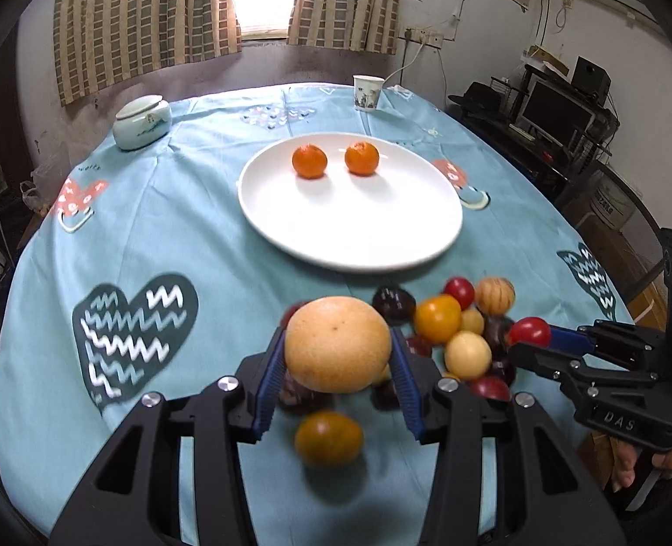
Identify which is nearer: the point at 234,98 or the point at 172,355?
the point at 172,355

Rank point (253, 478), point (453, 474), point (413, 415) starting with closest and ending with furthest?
point (453, 474) → point (413, 415) → point (253, 478)

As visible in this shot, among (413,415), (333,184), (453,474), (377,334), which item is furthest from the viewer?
(333,184)

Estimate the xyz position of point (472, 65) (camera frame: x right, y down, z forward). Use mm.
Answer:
(745, -1123, 989)

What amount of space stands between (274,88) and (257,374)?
2.430 feet

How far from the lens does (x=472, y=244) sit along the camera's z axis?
0.956 feet

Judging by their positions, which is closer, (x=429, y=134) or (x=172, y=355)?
(x=172, y=355)

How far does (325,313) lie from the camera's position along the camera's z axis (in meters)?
0.107

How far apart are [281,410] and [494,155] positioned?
1.886ft

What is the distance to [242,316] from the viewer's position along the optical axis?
208mm

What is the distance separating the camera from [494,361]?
0.183 m

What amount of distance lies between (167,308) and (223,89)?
3.688ft

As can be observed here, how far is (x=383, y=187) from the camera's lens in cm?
33.0

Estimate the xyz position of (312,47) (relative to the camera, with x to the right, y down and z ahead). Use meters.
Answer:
(-0.103, -0.962, 0.847)

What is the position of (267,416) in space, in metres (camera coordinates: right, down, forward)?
(-0.022, 0.046, 0.076)

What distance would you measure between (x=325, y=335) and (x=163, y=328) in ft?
0.553

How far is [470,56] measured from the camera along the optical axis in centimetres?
94.9

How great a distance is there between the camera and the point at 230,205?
288mm

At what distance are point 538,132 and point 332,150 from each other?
1477 mm

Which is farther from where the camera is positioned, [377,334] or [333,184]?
[333,184]

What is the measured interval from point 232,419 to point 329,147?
0.368 meters

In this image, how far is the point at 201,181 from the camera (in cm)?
31.5

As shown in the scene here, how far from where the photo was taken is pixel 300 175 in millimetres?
326
